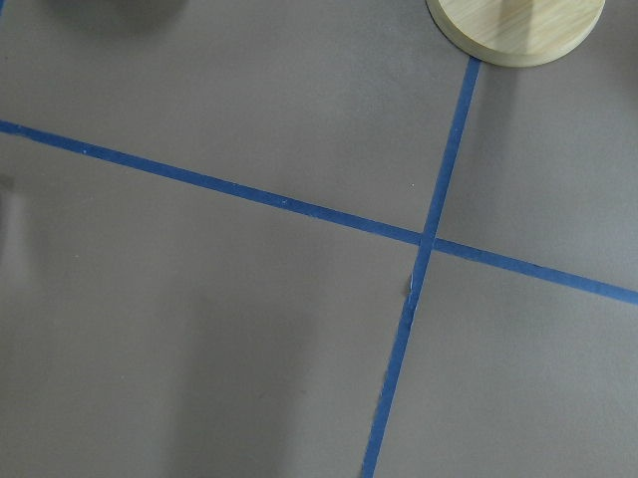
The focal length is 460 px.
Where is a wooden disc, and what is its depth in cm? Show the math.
Location: (518, 25)
Opposite edges: (444, 33), (588, 33)
Size in pixels = 588 − 444 = 144 px
Actual size ≈ 11.7 cm
Depth = focal length × actual size / size in pixels = 460 × 11.7 / 144 = 37.4 cm
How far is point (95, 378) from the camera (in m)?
0.361
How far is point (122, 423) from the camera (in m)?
0.357
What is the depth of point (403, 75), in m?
0.384
